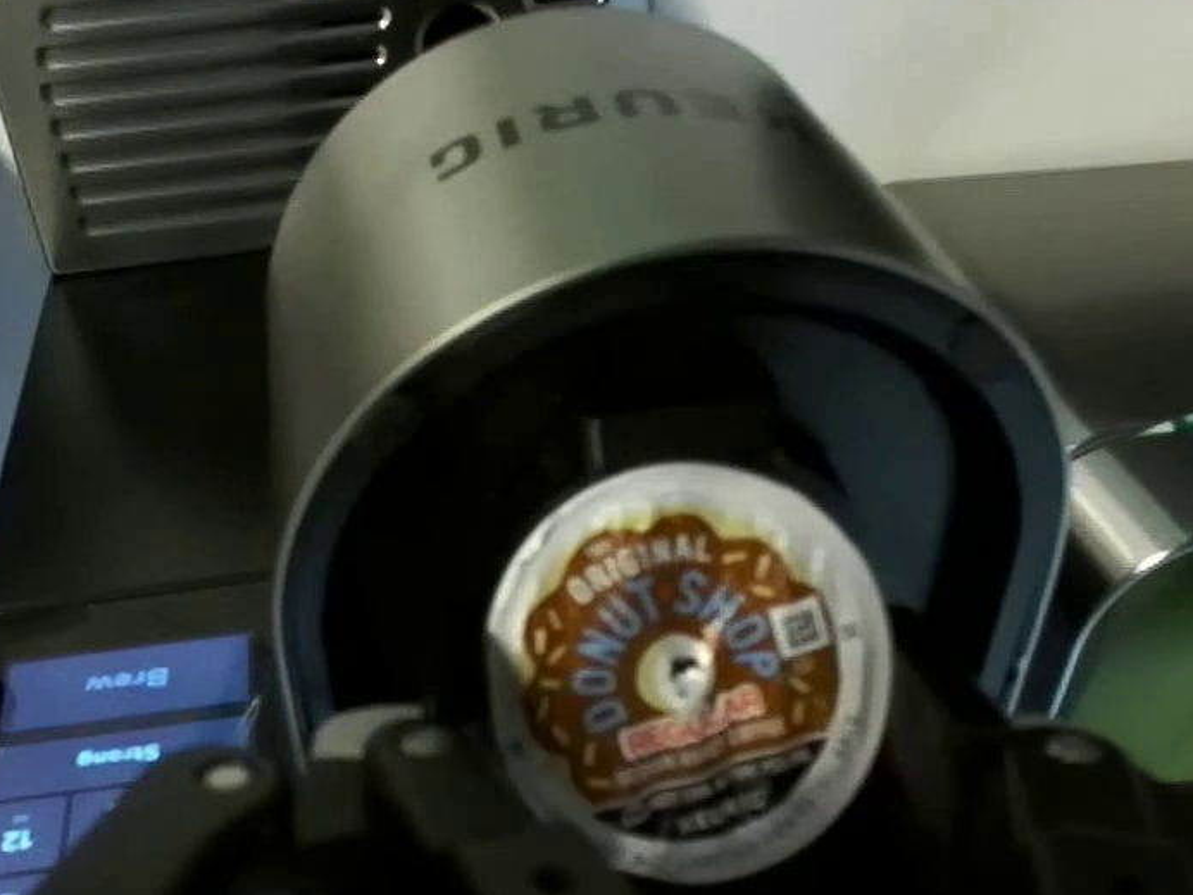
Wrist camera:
**Question:** Looking at the picture, what's the actual width of the coffee pod near (690,632) (cm)? Tell me briefly.
**Answer:** About 4.9 centimetres across.

**Question:** Along the viewing direction, how far away is the coffee pod near (690,632) (cm)? Answer in a sentence.
**Answer:** Its depth is about 15.4 centimetres.

